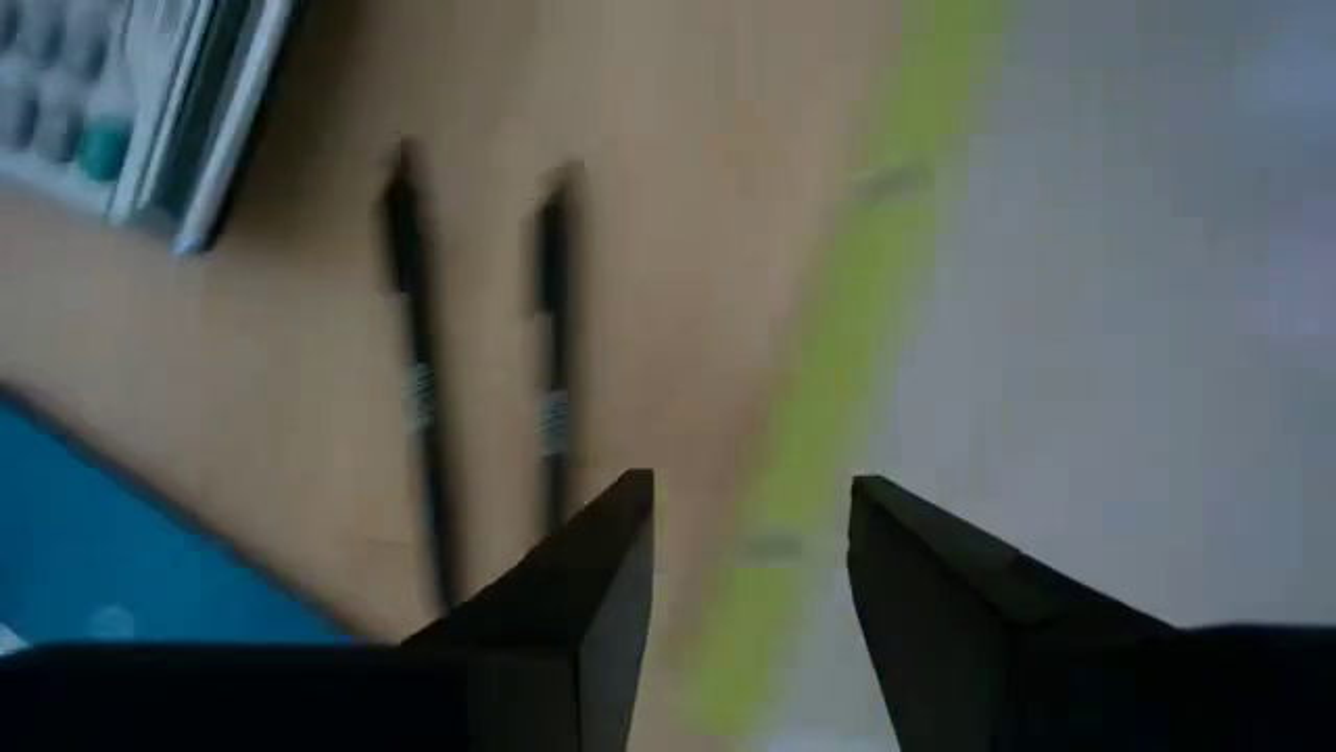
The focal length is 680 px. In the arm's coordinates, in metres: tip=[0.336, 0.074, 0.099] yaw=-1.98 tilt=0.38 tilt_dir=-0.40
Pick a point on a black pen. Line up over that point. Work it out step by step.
Black pen: at (401, 216)
Spot straight below the gripper: (709, 455)
Error right in the image ≈ -0.092 m
Error up in the image ≈ 0.071 m
Image right, in the arm's axes = (cos(yaw), sin(yaw)) = (cos(-1.98), sin(-1.98)) = (-0.398, -0.917)
Image up, in the arm's axes = (-sin(yaw), cos(yaw)) = (0.917, -0.398)
Move = error right · image right + error up · image up = -0.092 · (-0.398, -0.917) + 0.071 · (0.917, -0.398) = (0.102, 0.056) m
New position = tip + move = (0.336, 0.074) + (0.102, 0.056) = (0.438, 0.130) m
Length of the move = √(0.102² + 0.056²) = 0.116 m
Lined up before moving (within 0.02 m)? 0.116 ≥ 0.02, so no
